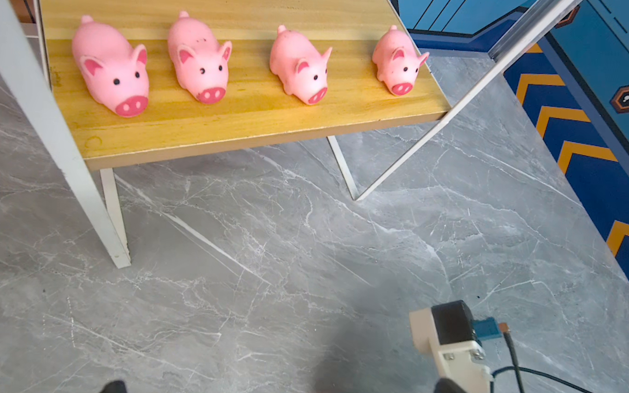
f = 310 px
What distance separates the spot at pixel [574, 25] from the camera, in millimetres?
672mm from the camera.

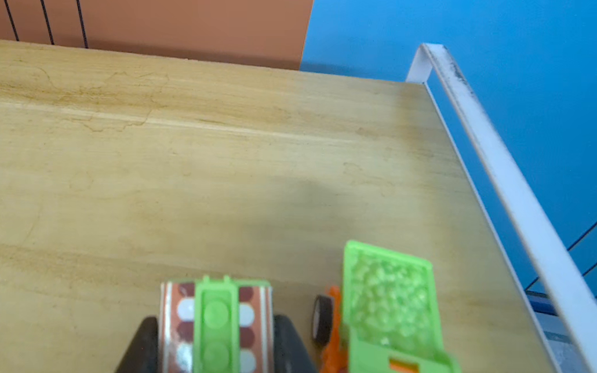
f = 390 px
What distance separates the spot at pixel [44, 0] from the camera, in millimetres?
290mm from the camera.

